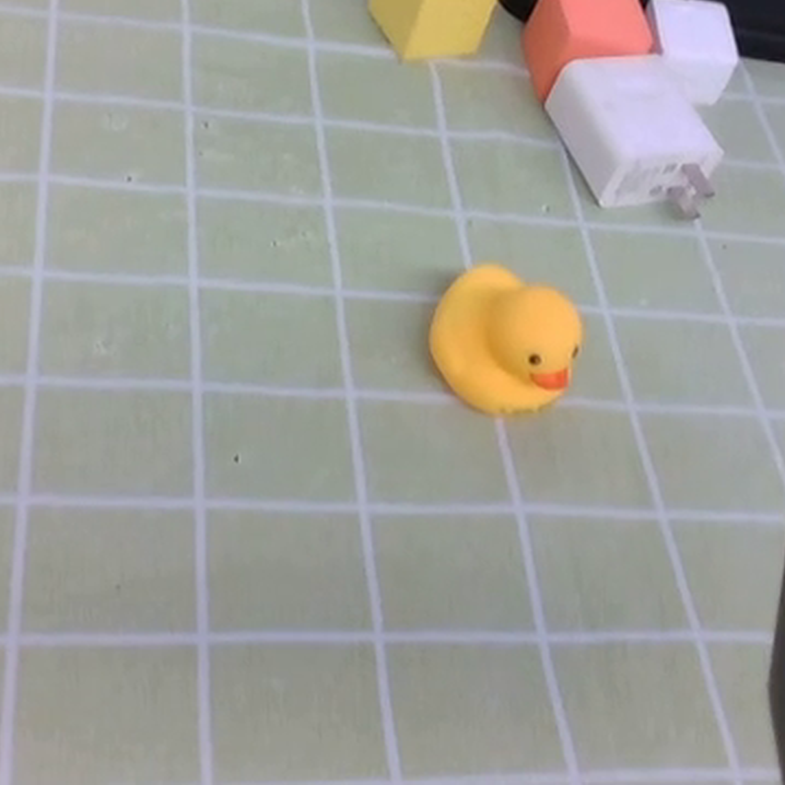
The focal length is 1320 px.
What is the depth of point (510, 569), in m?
0.387
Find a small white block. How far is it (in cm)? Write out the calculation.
Location: (630, 130)
Opposite edges: (592, 60), (671, 196)
Size in the image = √((671 - 592)² + (196 - 60)²) = 157 px
Real size ≈ 6.0 cm
Depth = focal length × real size / size in the image = 1320 × 6.0 / 157 = 50.4 cm
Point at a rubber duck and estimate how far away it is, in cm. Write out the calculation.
Location: (504, 335)
Opposite edges: (477, 407), (527, 286)
Size in the image = √((527 - 477)² + (407 - 286)²) = 131 px
Real size ≈ 4.2 cm
Depth = focal length × real size / size in the image = 1320 × 4.2 / 131 = 42.3 cm
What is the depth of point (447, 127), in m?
0.507
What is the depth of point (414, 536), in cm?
38.6
